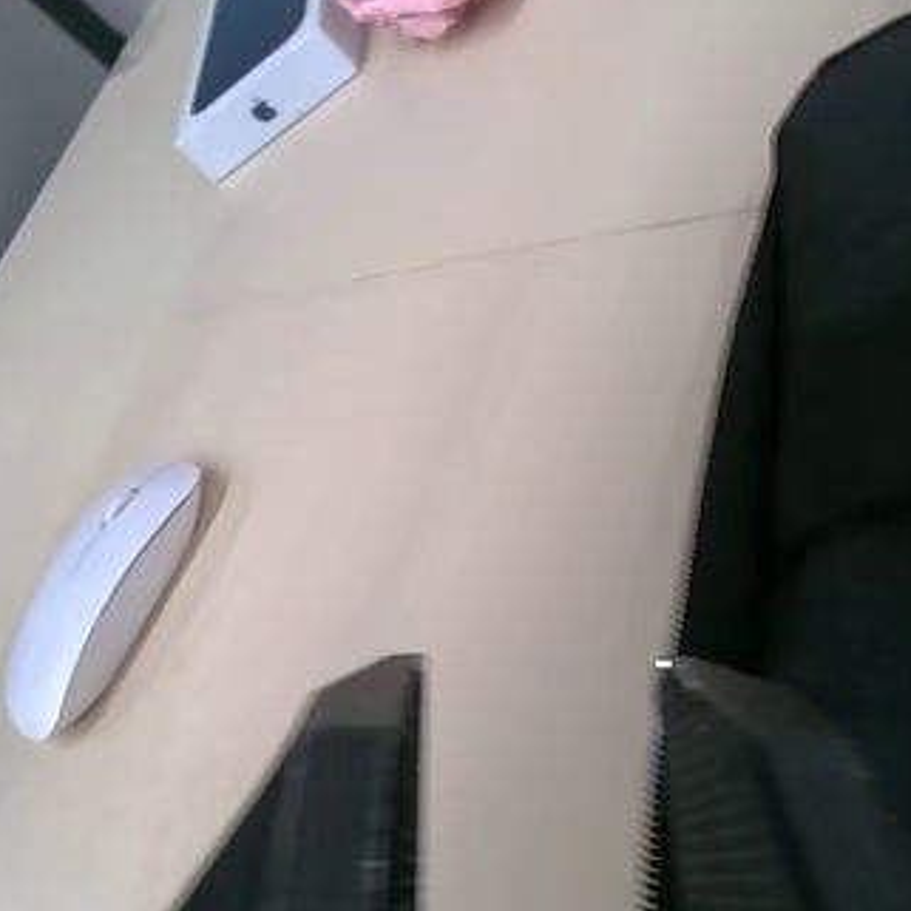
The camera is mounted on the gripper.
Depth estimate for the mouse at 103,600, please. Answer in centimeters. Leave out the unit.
37.0

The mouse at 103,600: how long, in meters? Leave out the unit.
0.109

